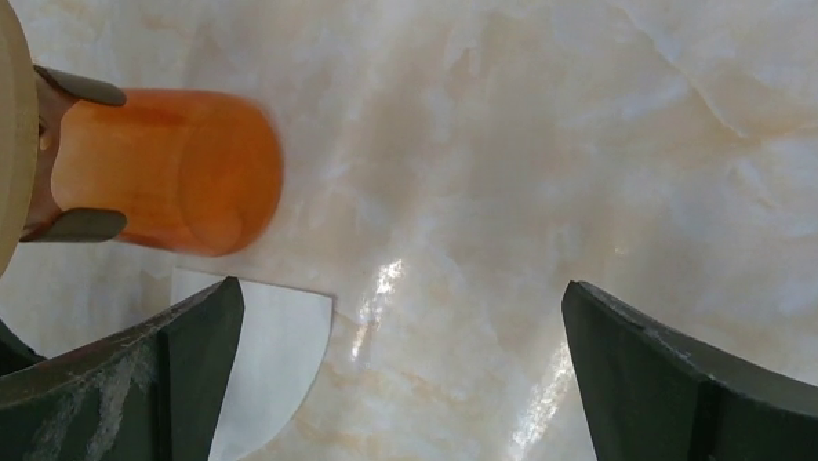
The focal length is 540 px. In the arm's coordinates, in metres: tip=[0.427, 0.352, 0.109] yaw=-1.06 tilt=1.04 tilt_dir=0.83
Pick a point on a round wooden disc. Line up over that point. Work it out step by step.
Round wooden disc: at (7, 111)
Going straight down, the gripper lands at: (504, 284)
Offset right in the image ≈ -0.103 m
Offset up in the image ≈ 0.052 m
Image right, in the arm's axes = (cos(yaw), sin(yaw)) = (cos(-1.06), sin(-1.06)) = (0.489, -0.872)
Image up, in the arm's axes = (-sin(yaw), cos(yaw)) = (0.872, 0.489)
Move = offset right × image right + offset up × image up = -0.103 × (0.489, -0.872) + 0.052 × (0.872, 0.489) = (-0.005, 0.115) m
Target = tip + move = (0.427, 0.352) + (-0.005, 0.115) = (0.422, 0.467) m
Distance to move = √((-0.005)² + 0.115²) = 0.115 m
Lined up before the move (within 0.02 m)? 0.115 ≥ 0.02, so no
